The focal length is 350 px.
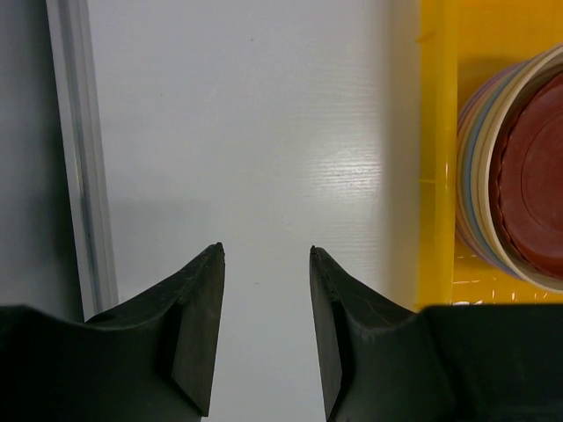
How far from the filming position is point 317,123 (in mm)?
312

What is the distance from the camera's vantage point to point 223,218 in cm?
31.3

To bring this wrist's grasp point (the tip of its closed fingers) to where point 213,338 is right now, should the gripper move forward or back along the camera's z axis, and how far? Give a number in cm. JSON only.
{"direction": "back", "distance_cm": 2.8}

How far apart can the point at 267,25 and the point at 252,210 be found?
0.162 m

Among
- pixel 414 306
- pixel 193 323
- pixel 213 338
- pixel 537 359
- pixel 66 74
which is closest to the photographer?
pixel 537 359

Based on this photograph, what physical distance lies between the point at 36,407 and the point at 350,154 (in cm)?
30.3

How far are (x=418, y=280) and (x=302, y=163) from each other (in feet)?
0.542

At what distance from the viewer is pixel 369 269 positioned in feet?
1.104

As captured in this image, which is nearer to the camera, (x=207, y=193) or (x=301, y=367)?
(x=207, y=193)

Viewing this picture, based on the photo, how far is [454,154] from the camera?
27.2cm

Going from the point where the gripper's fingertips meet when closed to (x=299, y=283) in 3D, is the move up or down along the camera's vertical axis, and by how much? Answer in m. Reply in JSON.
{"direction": "down", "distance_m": 0.050}

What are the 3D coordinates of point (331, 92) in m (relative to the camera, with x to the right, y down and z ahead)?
(0.042, -0.107, 0.310)

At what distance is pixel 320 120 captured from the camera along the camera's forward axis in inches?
12.29

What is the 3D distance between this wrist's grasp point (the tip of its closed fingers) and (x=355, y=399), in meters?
0.083

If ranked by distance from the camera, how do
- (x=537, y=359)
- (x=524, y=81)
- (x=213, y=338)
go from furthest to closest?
1. (x=524, y=81)
2. (x=213, y=338)
3. (x=537, y=359)

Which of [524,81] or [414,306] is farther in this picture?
[414,306]

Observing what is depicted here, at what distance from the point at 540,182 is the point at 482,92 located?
3.42 inches

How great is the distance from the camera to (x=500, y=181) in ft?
0.837

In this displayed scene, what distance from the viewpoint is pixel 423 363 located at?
0.134ft

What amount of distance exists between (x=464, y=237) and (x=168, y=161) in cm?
27.3

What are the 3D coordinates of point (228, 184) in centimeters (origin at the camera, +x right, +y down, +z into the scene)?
(-5.1, -2.4, 30.9)

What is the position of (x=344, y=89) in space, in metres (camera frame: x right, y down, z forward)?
(0.054, -0.111, 0.311)

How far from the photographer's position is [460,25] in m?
0.315

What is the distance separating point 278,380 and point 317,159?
0.719 feet

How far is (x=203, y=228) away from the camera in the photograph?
31.2 cm

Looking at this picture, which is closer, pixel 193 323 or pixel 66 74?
pixel 193 323

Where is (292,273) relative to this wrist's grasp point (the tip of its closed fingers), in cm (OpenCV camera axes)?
(1.4, 4.1, 17.8)
